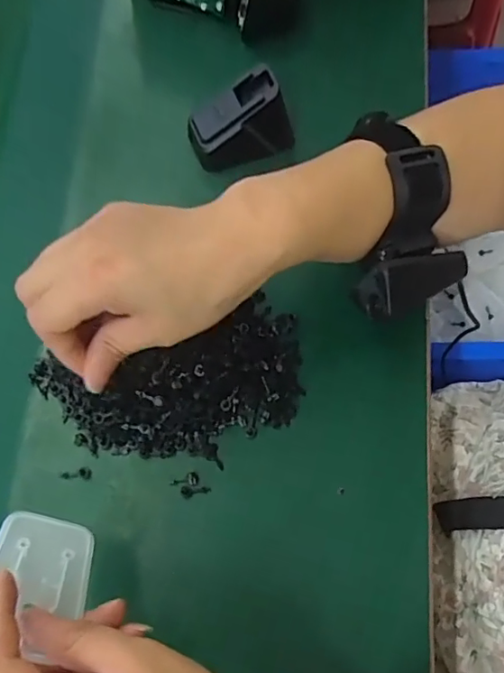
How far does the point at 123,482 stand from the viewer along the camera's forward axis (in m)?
0.308

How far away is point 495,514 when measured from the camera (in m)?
0.332

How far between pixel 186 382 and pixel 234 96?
0.639 ft

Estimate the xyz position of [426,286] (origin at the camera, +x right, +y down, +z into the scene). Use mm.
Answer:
(101, -23, 316)

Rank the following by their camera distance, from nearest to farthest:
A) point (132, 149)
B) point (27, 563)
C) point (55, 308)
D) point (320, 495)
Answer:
point (27, 563) < point (55, 308) < point (320, 495) < point (132, 149)

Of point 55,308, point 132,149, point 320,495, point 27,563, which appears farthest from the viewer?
point 132,149

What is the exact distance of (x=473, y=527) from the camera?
34.4 centimetres

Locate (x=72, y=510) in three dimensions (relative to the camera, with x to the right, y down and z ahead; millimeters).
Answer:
(-105, 104, 296)

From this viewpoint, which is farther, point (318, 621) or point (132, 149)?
point (132, 149)

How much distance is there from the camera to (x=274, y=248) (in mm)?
270

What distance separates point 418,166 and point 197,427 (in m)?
0.183

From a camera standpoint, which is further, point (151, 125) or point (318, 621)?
point (151, 125)

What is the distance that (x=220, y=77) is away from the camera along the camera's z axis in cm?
44.4

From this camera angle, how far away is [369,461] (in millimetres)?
322

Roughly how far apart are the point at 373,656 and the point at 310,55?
16.69 inches

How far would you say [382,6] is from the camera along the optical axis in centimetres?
47.2

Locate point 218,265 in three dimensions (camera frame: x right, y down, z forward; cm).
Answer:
(-1.5, -2.8, 26.1)

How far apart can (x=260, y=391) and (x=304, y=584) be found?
12.0 cm

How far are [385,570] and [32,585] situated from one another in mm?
196

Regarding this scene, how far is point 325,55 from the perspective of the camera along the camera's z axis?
0.458m

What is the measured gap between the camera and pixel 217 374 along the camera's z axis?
1.064 feet

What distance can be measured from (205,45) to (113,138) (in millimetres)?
102

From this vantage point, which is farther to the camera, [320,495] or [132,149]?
[132,149]
